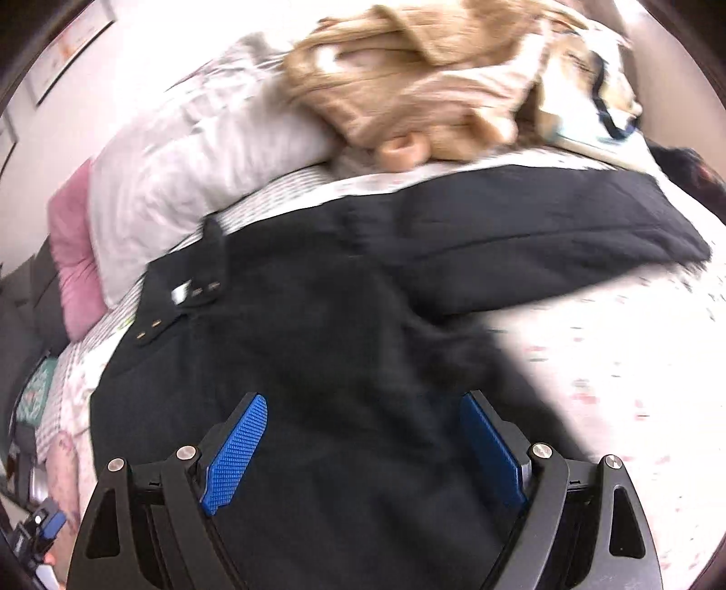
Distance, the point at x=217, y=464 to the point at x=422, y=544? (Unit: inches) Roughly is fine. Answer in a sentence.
The vector from the point at x=217, y=464 to the point at x=422, y=544 has a length of 6 inches.
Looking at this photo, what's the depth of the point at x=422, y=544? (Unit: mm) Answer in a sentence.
The range from the camera to the point at x=422, y=544 is 133 millimeters.
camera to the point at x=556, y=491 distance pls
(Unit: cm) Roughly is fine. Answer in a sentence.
Seen from the camera, the point at x=556, y=491 lies at a depth of 5 centimeters.
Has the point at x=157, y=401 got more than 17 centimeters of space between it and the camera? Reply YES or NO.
YES
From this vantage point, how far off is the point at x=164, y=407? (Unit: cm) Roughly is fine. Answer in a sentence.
Seen from the camera, the point at x=164, y=407 lies at a depth of 27 centimeters.
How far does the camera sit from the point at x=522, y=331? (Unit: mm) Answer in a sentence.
The distance from the camera to the point at x=522, y=331 is 186 millimeters.
